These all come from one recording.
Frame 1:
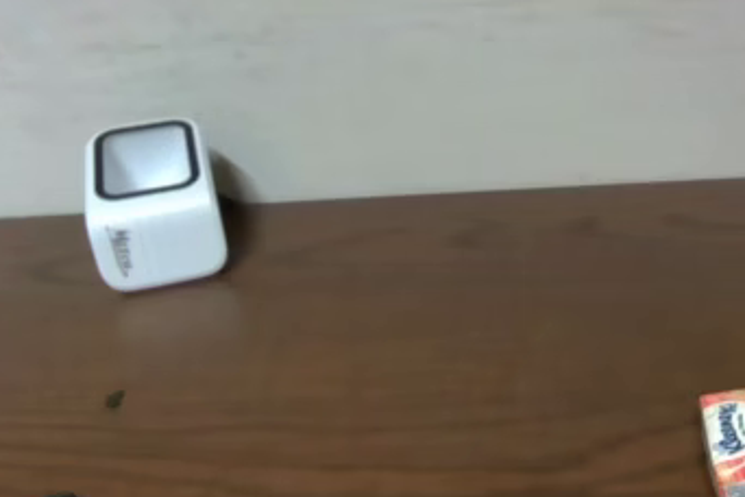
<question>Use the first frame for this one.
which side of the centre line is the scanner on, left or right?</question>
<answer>left</answer>
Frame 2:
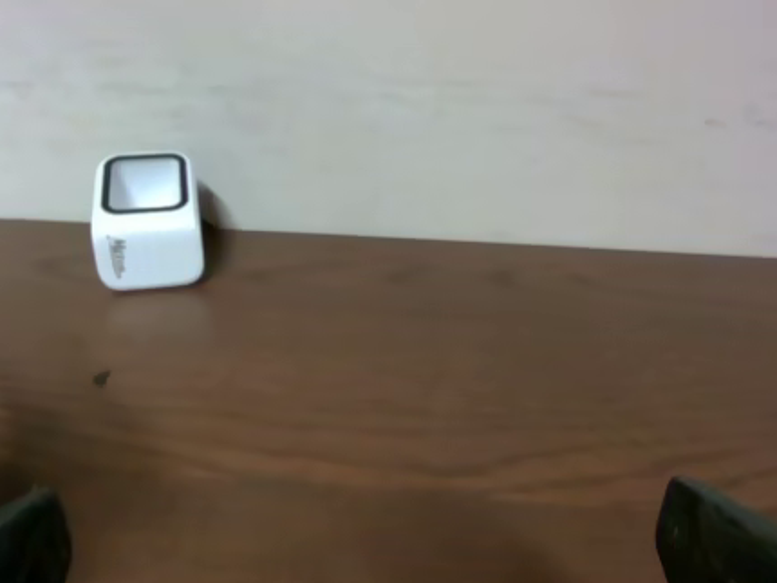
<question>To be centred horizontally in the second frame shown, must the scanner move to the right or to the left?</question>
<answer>right</answer>
